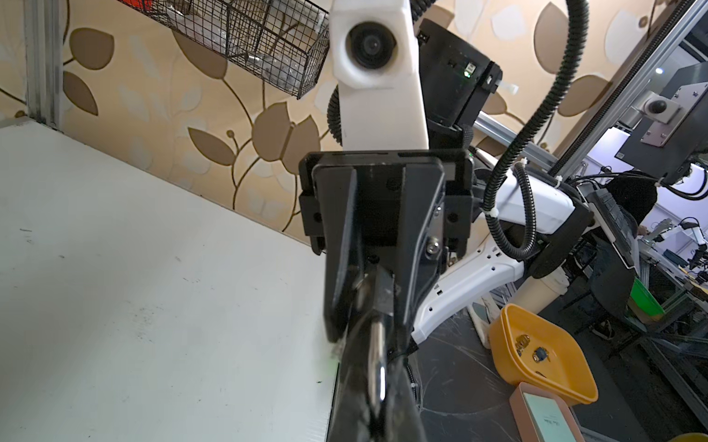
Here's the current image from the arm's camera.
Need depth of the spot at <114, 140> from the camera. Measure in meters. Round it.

0.74

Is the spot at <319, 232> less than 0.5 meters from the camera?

yes

